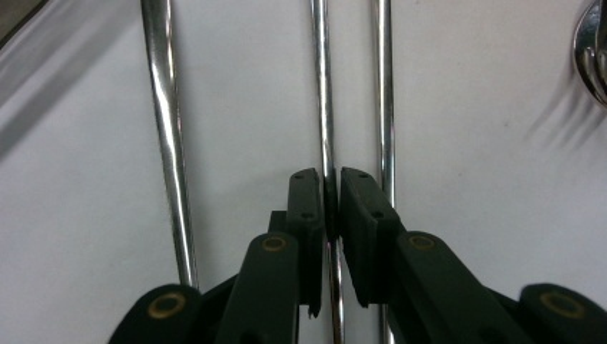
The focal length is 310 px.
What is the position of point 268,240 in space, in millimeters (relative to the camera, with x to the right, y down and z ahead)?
(-8, 15, 68)

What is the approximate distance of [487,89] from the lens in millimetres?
117

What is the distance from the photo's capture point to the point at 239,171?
0.368ft

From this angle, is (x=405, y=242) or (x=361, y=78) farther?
(x=361, y=78)

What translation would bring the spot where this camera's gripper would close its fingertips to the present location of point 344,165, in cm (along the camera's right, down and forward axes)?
(0.5, -1.0, 0.0)

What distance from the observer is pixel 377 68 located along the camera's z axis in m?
0.116

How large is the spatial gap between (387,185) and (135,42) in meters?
0.106

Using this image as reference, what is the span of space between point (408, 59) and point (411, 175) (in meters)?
0.044

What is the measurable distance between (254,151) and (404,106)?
58 mm

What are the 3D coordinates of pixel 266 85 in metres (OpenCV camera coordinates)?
(-0.013, -0.032, 0.114)

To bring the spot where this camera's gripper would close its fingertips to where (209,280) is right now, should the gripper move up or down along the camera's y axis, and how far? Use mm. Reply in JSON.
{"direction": "down", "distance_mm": 30}

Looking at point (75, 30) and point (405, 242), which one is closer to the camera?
point (405, 242)

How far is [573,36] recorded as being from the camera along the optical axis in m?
0.119

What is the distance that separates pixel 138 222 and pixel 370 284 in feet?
0.275

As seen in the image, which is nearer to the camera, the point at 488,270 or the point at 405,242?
the point at 405,242

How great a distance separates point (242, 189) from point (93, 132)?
0.057 m

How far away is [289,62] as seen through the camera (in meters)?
0.115

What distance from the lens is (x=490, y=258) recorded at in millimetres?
114

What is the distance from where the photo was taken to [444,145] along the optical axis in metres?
0.115

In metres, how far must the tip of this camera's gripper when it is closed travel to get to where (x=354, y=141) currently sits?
0.021

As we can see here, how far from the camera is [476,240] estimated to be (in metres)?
0.114

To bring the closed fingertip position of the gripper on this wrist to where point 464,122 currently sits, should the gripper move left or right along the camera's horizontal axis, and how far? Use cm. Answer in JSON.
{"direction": "right", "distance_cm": 5.1}

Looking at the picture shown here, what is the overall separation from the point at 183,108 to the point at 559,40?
0.144 metres

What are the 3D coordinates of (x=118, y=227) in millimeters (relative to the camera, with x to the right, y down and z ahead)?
(-66, 19, 110)

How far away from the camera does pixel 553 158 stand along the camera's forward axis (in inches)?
4.59
